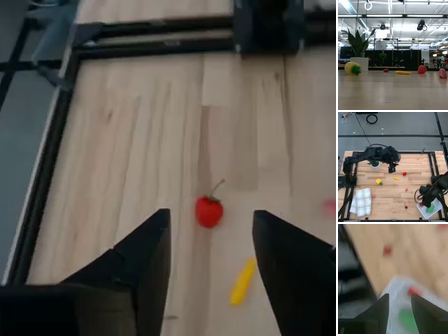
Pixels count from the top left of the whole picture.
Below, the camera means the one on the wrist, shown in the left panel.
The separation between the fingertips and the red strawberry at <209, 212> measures 32.0 centimetres.
